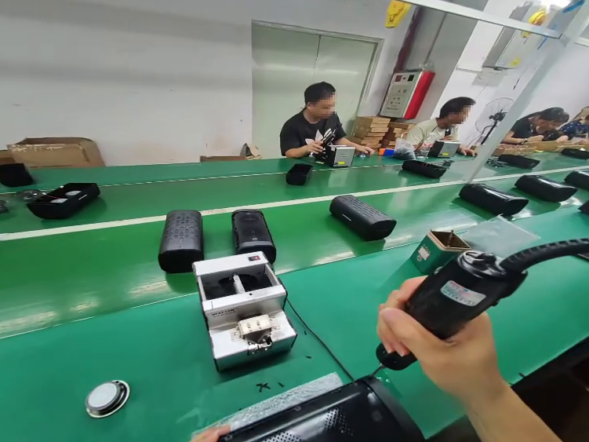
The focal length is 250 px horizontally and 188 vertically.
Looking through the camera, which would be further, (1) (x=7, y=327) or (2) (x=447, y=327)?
(1) (x=7, y=327)

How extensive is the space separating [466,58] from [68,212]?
442.6cm

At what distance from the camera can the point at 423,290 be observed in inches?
8.03

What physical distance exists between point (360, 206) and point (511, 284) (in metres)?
0.682

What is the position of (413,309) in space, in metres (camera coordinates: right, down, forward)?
(0.099, 0.099, 0.212)

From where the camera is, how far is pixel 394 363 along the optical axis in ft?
0.837

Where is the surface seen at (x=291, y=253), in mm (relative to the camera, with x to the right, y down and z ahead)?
(-13, 138, 770)

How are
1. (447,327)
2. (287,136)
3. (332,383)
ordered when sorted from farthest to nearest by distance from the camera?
(287,136)
(332,383)
(447,327)

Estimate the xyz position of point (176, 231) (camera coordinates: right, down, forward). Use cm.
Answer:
(-28.6, 3.3, 57.1)

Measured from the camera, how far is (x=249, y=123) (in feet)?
11.432

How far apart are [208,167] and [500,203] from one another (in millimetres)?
1583

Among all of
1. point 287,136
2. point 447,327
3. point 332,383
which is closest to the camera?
point 447,327

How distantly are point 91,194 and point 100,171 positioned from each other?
25.02 inches

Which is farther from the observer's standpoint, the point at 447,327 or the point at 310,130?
the point at 310,130

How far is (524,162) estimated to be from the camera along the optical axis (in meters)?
2.234

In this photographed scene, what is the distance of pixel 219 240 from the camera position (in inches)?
30.39

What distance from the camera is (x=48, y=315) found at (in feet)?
1.418

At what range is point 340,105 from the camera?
4.425 metres

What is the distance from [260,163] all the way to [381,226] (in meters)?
1.340

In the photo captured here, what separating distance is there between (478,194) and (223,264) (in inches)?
48.86

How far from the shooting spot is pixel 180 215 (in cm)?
64.3

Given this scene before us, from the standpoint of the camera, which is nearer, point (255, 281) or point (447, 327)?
point (447, 327)

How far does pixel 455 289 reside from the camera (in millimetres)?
171
